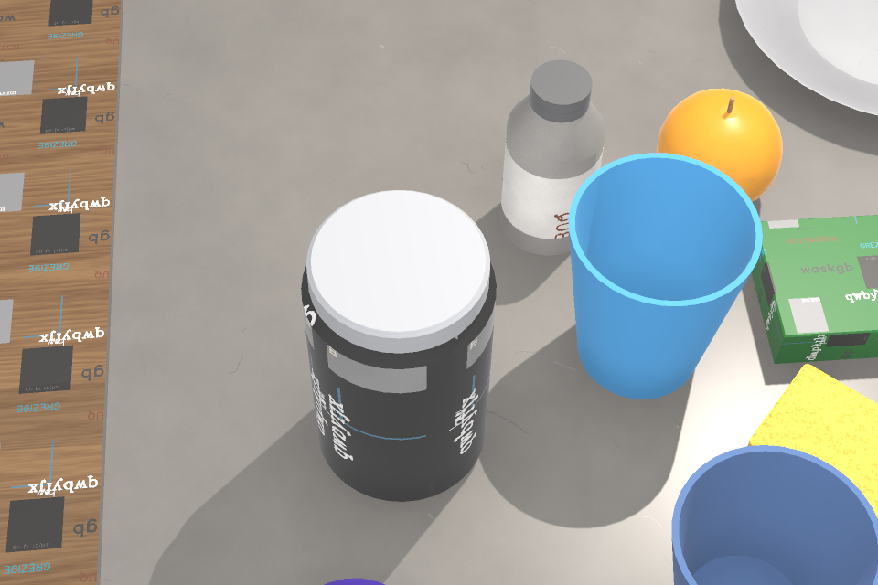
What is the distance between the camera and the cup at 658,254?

73.2cm

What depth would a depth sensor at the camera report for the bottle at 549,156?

71.5cm

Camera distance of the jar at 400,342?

57.7cm

